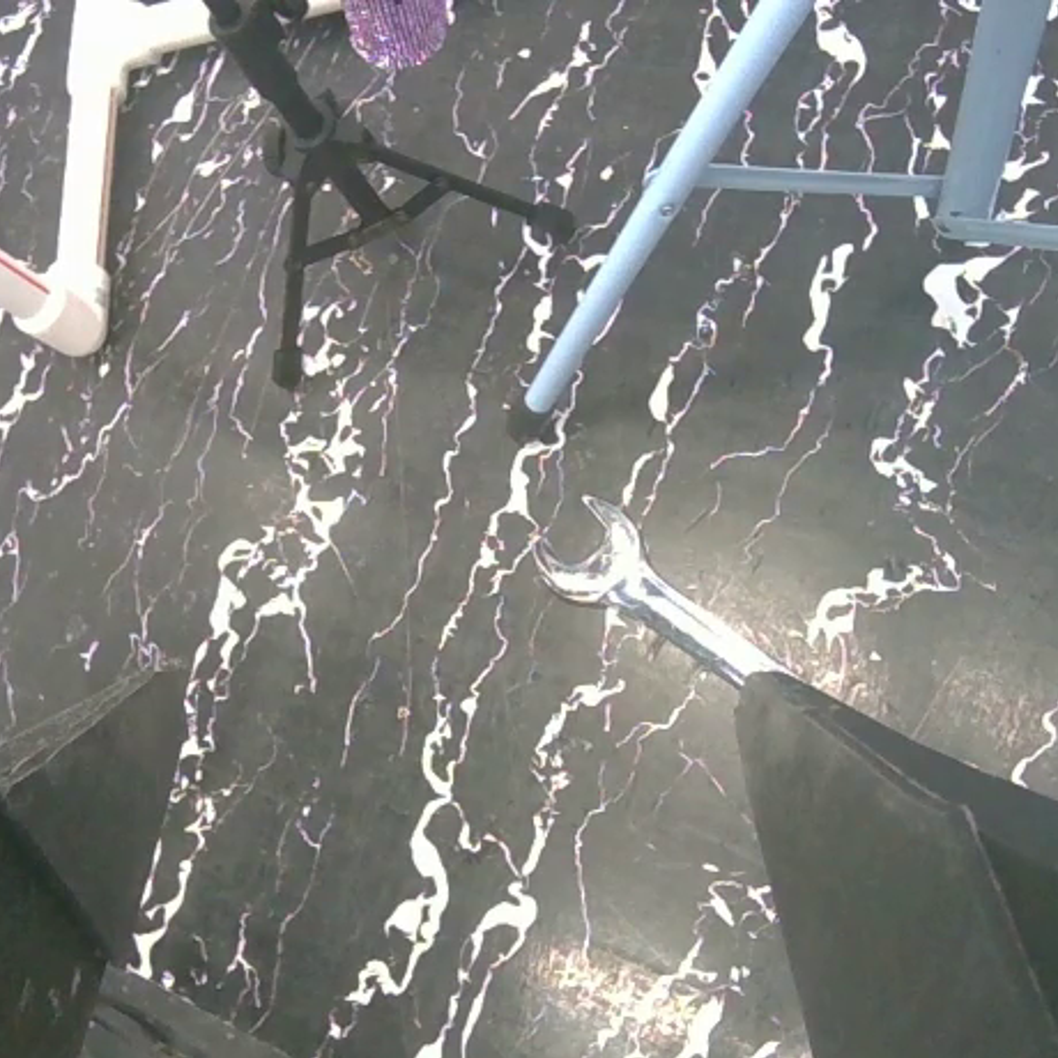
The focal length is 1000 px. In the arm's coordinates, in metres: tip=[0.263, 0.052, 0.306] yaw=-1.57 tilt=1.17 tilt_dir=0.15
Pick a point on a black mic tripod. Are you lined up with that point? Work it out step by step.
Black mic tripod: at (316, 150)
Going straight down, the gripper lands at: (684, 783)
Offset right in the picture ~ -0.131 m
Offset up in the picture ~ 0.269 m
Picture right, in the arm's axes = (cos(yaw), sin(yaw)) = (cos(-1.57), sin(-1.57)) = (0.001, -1.000)
Picture up, in the arm's axes = (-sin(yaw), cos(yaw)) = (1.000, 0.001)
Move = offset right * picture right + offset up * picture up = -0.131 * (0.001, -1.000) + 0.269 * (1.000, 0.001) = (0.269, 0.131) m
Goal = tip + move = (0.263, 0.052) + (0.269, 0.131) = (0.532, 0.183) m
Distance to move = sqrt(0.269**2 + 0.131**2) = 0.299 m
Lined up (within 0.02 m)? 0.299 >= 0.02, so no
